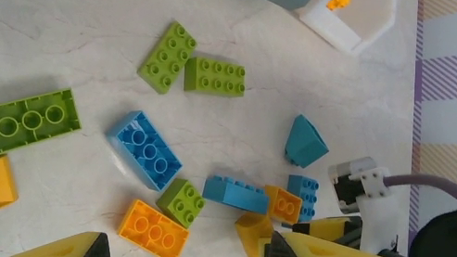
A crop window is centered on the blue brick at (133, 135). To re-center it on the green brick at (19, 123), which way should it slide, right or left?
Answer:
Left
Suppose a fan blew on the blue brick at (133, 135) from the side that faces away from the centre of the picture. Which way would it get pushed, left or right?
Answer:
Right
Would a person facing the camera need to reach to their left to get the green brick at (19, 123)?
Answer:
No
